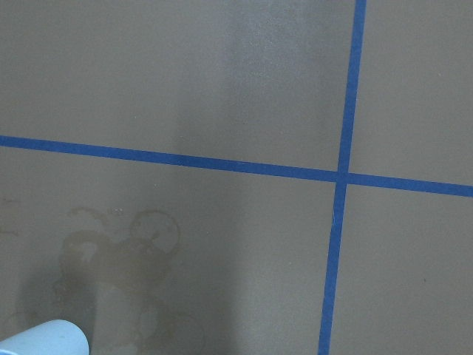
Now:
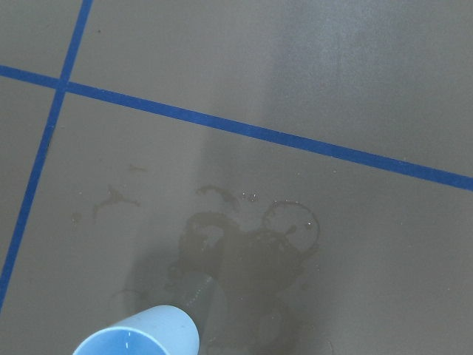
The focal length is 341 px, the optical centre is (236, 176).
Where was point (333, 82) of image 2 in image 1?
[175, 100]
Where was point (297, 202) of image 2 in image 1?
[158, 209]
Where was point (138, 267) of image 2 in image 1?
[25, 290]
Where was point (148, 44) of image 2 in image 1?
[4, 85]
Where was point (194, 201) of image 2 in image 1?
[68, 223]
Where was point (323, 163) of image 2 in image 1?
[175, 173]
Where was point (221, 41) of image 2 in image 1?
[71, 75]
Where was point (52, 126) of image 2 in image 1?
out of view
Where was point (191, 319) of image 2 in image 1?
[79, 328]
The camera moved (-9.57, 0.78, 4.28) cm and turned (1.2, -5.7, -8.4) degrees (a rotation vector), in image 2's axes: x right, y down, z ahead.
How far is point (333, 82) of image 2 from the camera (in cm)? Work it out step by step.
In image 1: (175, 100)
Lens distortion: small
Without the rotation = (175, 100) rotated by (-1.2, 5.7, 8.4) degrees = (221, 103)
Shift in x = 221 - 333 = -112 px
Pixels from centre = 221 - 236 = -15 px
Depth = (focal length * move right - pixels from centre * move ahead) / shift = (341 * (-9.57) - (-15) * 4.28) / (-112) = (-3263.37 - (-64.2)) / (-112) = -3199.17 / (-112) = 28.6 cm
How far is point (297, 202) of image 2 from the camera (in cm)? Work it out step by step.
In image 1: (158, 209)
Lens distortion: small
Without the rotation = (158, 209) rotated by (-1.2, 5.7, 8.4) degrees = (188, 206)
Shift in x = 188 - 297 = -109 px
Pixels from centre = 188 - 236 = -48 px
Depth = (focal length * move right - pixels from centre * move ahead) / shift = (341 * (-9.57) - (-48) * 4.28) / (-109) = (-3263.37 - (-205.44)) / (-109) = -3057.93 / (-109) = 28.1 cm
